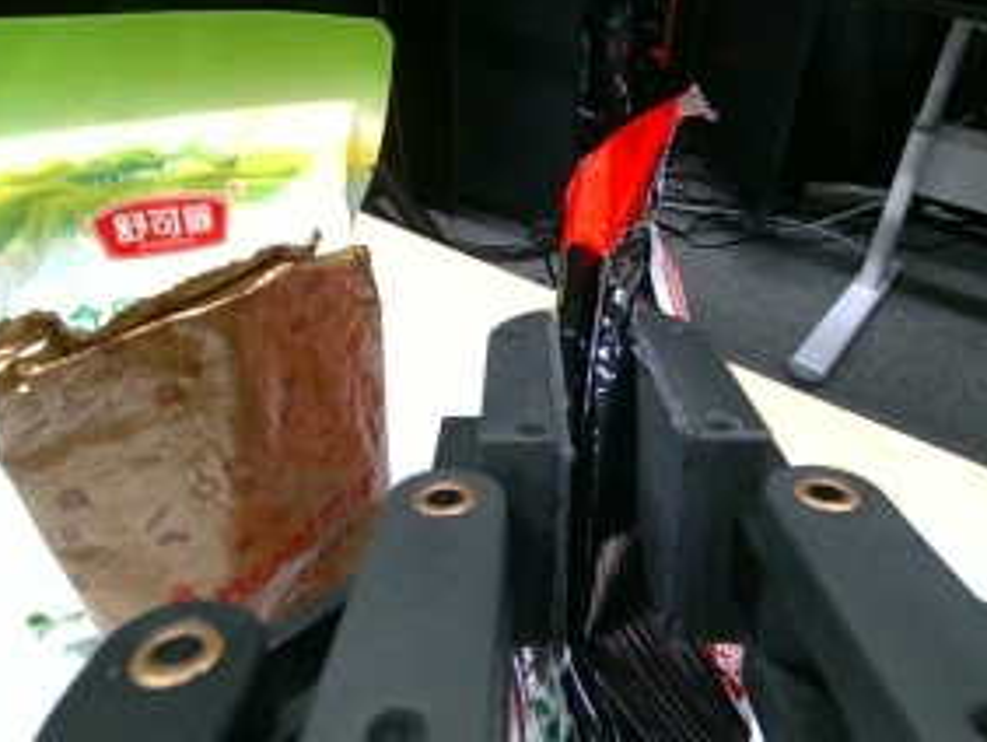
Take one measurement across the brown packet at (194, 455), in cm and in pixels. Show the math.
Real span ≈ 8.5 cm
Endpoints: (27, 501), (384, 403)
Span in the image = √((384 - 27)² + (501 - 403)²) = 370 px
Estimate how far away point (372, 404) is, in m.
0.206
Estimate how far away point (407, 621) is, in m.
0.054
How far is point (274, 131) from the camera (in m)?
0.259
